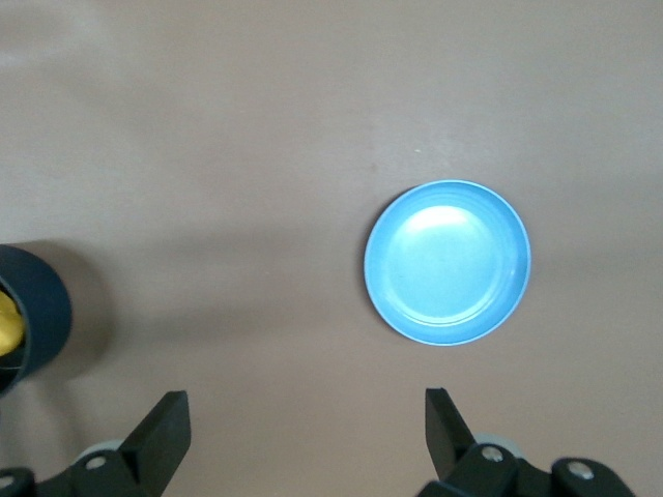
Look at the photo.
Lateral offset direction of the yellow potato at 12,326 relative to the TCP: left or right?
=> Pretty sure it's left.
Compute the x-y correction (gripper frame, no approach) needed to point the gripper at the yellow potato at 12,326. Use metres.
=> Go 0.33 m left and 0.05 m down.
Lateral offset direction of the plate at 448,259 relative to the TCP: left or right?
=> Pretty sure it's right.
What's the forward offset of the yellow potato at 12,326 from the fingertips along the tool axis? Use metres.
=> Around 0.26 m forward.
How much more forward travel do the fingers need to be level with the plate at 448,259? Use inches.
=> Around 13 in to go.
